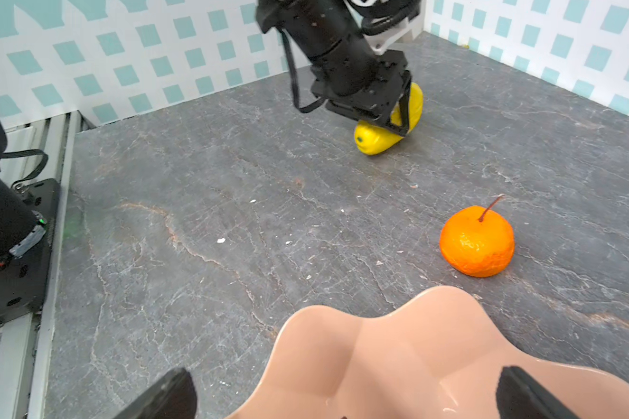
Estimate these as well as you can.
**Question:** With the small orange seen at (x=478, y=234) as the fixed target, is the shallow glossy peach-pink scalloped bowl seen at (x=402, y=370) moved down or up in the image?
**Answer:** up

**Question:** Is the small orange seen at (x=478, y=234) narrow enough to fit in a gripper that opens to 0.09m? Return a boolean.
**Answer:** true

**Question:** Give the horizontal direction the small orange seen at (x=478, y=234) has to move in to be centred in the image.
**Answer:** left

